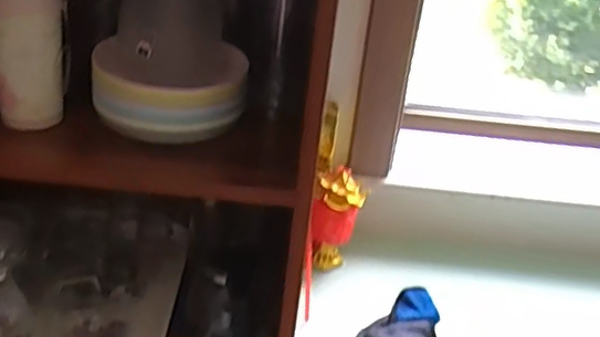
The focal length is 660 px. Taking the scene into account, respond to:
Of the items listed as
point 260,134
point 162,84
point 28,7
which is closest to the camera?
point 28,7

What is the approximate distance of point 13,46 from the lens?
0.689 metres

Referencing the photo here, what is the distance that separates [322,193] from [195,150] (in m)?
0.247

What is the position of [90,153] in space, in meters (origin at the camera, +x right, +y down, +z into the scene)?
(-0.254, -0.019, 0.784)

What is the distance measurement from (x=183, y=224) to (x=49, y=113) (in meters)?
0.355

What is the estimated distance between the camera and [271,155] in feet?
2.992

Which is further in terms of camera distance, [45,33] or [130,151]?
[130,151]

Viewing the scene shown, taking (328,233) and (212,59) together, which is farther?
(328,233)

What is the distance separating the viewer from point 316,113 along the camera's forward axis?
0.641m

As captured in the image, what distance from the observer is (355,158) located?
1.093 m

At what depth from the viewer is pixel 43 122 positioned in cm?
75.0

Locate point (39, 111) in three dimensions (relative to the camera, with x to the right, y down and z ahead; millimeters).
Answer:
(-300, -66, 740)

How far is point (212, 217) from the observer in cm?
100.2

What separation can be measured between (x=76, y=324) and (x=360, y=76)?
56.2 centimetres

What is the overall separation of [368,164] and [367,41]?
0.207 meters

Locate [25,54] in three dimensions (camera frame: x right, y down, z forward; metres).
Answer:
(-0.298, -0.124, 0.699)

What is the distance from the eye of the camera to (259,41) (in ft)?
2.609

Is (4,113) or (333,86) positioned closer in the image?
(4,113)

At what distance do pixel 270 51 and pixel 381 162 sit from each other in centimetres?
37.8

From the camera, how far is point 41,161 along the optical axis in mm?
748

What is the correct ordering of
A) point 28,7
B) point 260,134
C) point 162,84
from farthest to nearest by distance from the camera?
point 260,134, point 162,84, point 28,7

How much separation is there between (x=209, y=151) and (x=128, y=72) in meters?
0.144

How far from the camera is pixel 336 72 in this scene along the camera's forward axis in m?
1.028
